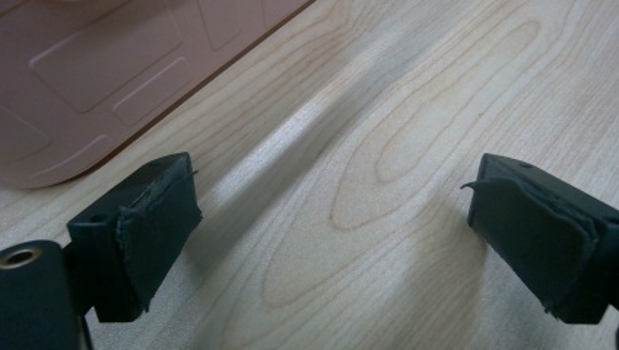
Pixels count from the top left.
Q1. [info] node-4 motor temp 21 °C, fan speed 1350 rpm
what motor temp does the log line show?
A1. 21 °c

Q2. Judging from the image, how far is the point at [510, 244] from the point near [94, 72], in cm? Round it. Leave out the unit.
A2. 12

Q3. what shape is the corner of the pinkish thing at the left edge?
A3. rounded

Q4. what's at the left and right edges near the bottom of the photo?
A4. dark gripper fingers

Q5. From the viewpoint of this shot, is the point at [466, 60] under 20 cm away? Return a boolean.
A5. true

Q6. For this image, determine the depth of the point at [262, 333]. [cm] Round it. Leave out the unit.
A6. 9

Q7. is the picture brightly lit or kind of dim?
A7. kind of dim

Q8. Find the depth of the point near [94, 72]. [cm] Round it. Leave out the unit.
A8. 8

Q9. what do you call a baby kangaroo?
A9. a joey

